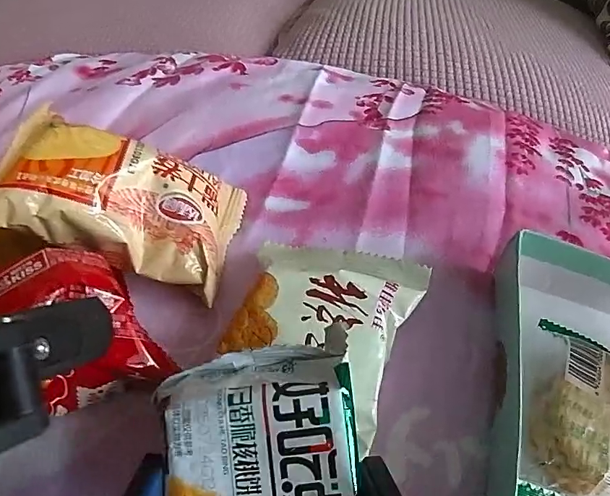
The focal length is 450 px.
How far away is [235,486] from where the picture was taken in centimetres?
9.4

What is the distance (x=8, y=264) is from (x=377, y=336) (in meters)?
0.124

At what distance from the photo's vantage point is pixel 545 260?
0.554 feet

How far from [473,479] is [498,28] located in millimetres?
440

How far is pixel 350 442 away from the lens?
0.325 ft

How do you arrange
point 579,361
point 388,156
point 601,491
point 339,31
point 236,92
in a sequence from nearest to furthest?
1. point 601,491
2. point 579,361
3. point 388,156
4. point 236,92
5. point 339,31

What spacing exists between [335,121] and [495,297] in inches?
5.23

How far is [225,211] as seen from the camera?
0.595 feet

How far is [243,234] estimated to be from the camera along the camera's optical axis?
18.8cm

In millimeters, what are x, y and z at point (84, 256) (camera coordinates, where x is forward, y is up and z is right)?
(129, 0, -70)

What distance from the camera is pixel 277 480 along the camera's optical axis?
0.310ft

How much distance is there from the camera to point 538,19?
0.437 m

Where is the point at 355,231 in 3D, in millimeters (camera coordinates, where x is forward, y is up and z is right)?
(192, 8, 22)

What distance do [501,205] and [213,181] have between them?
140 millimetres

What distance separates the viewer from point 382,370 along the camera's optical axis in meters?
0.138

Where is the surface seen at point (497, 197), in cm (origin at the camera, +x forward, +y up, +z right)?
(21.4, 3.0, 9.8)

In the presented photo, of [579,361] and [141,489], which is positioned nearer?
[141,489]

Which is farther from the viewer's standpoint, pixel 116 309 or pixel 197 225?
pixel 197 225

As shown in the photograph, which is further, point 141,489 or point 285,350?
point 285,350

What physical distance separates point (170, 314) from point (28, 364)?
0.347 feet

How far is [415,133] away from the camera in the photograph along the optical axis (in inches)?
9.74

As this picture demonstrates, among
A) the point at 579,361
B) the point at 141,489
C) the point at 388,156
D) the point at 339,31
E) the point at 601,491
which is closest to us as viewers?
the point at 141,489

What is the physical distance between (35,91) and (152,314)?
0.761 feet
